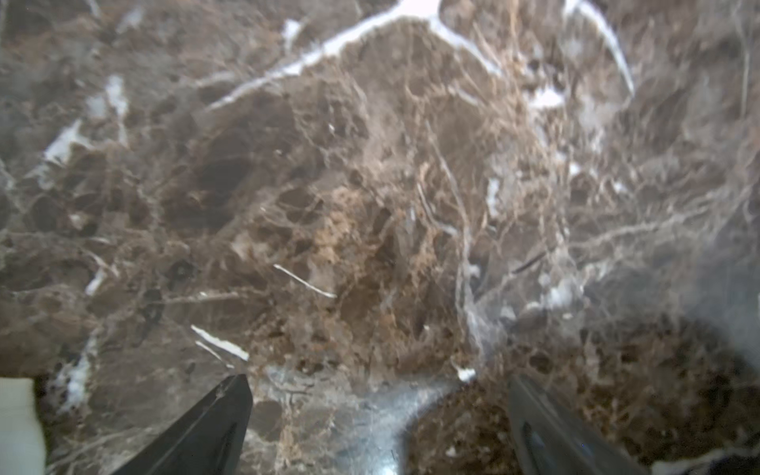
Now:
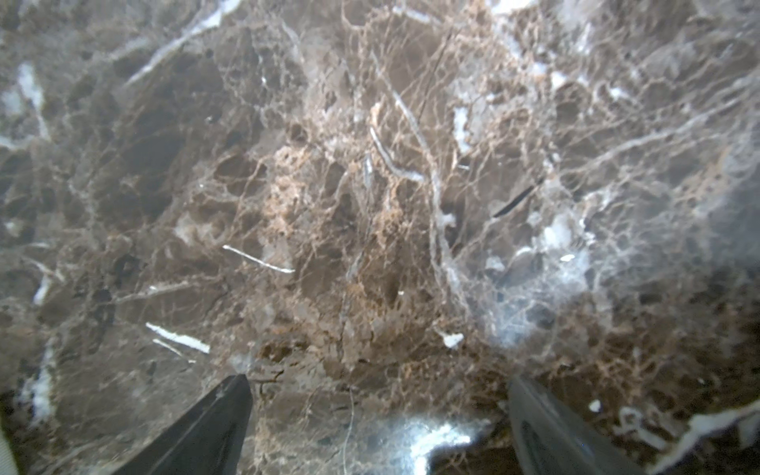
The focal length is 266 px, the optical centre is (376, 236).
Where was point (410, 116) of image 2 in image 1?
[452, 179]
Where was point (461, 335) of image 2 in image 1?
[473, 371]
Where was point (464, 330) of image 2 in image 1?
[476, 367]
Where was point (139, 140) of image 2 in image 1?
[211, 160]
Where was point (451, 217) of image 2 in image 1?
[476, 269]
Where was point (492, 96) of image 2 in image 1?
[520, 173]
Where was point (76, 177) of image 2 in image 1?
[146, 183]
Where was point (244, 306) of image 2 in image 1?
[286, 321]
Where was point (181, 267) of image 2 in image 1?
[232, 278]
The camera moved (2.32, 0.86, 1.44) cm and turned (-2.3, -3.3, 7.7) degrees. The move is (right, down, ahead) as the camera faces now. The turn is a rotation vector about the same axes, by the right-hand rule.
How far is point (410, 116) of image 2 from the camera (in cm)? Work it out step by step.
In image 1: (452, 179)
Lens distortion: small
Corrected for the turn = (452, 179) rotated by (2.3, 3.3, -7.7) degrees = (460, 156)
Shift in x = 460 - 410 = 50 px
Pixels from centre = 460 - 376 = 84 px
Depth = (focal length * move right - pixels from centre * move ahead) / shift = (266 * 2.32 - 84 * 1.44) / 50 = (617.12 - 120.96) / 50 = 496.16 / 50 = 9.9 cm
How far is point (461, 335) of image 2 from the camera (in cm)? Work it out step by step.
In image 1: (473, 371)
Lens distortion: small, but non-square pixels can throw off triangulation
Estimated depth ~ 9.8 cm
